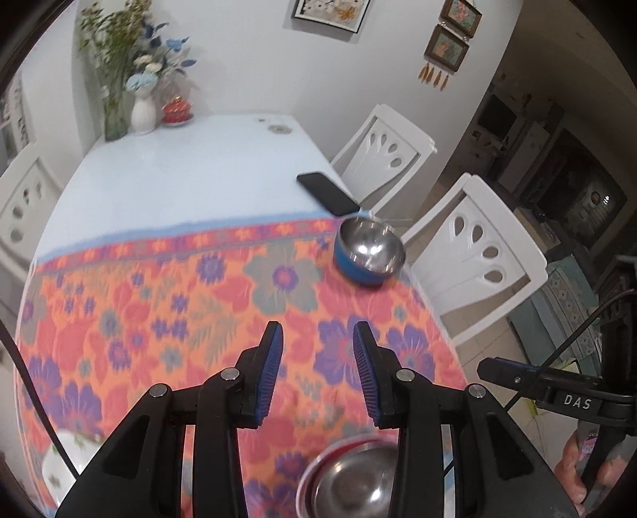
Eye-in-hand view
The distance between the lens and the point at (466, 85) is 88 centimetres.
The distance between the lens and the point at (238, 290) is 34 centimetres.
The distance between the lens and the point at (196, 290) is 32 centimetres.
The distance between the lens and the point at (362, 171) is 84 centimetres.
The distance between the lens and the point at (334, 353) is 32 centimetres.
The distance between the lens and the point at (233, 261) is 37 centimetres.
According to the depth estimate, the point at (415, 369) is 33 centimetres from the camera.
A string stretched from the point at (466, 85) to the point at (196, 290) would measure 155 centimetres.
